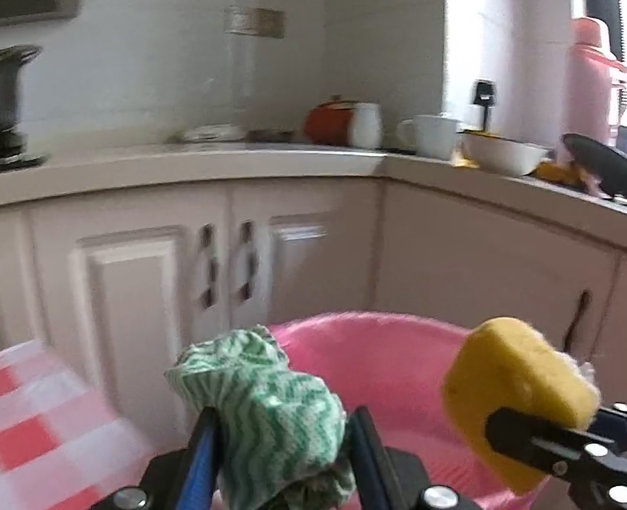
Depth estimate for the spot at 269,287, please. 0.698 metres
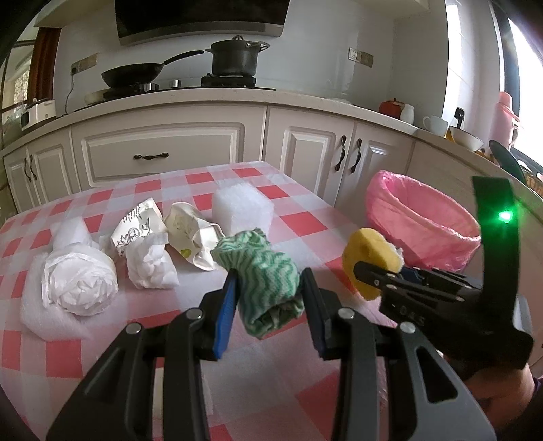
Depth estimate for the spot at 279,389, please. 0.122 metres
